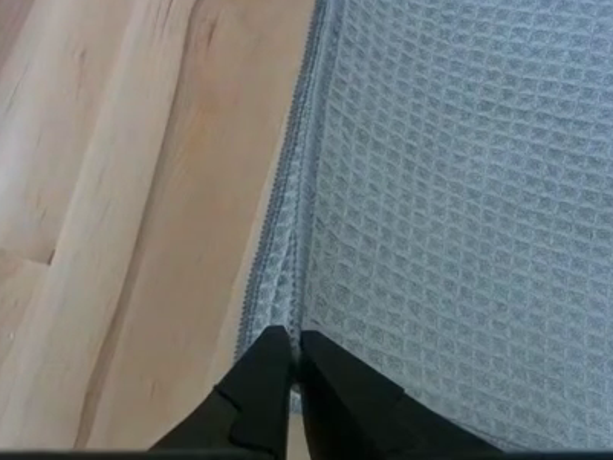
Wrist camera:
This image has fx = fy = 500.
Straight-line range from the fingertips to the waffle-textured cloth near column 496, row 243: 0.118 m.
